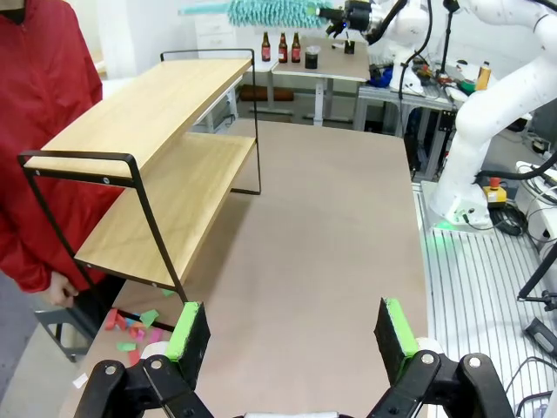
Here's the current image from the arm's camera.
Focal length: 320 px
How far is the scraps at (130, 327) from where the picture was taken? Report lengths in centimetres. Roughly is fine.
=> roughly 51 cm
Along the viewing direction, how far away is the shelf at (148, 109)? Report lengths in centimetres. Roughly is fine.
=> roughly 39 cm
What's the camera's distance to the surface at (405, 286)? Report lengths in centimetres. Roughly is fine.
=> roughly 59 cm
